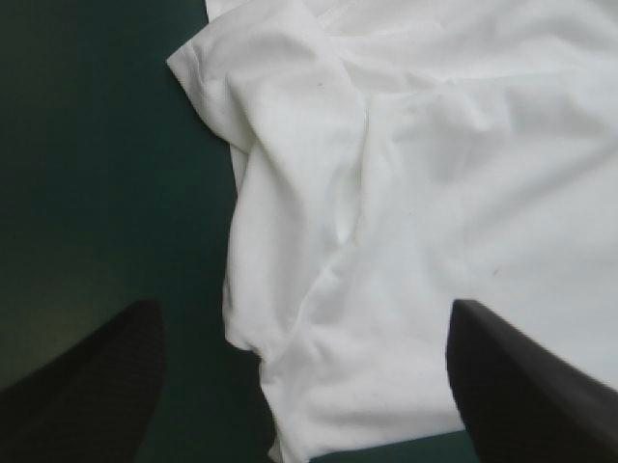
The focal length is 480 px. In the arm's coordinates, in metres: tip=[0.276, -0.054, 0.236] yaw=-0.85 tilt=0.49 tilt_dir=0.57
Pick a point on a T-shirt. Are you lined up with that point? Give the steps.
T-shirt: at (423, 144)
Where the gripper would land: (289, 298)
Offset right in the image ≈ 0.084 m
Offset up in the image ≈ 0.088 m
Image right, in the arm's axes = (cos(yaw), sin(yaw)) = (cos(-0.85), sin(-0.85)) = (0.660, -0.751)
Image up, in the arm's axes = (-sin(yaw), cos(yaw)) = (0.751, 0.660)
Move = offset right × image right + offset up × image up = 0.084 × (0.660, -0.751) + 0.088 × (0.751, 0.660) = (0.122, -0.005) m
New position = tip + move = (0.276, -0.054) + (0.122, -0.005) = (0.398, -0.059) m
Length of the move = √(0.122² + (-0.005)²) = 0.122 m
Lined up (within 0.02 m)? 0.122 ≥ 0.02, so no
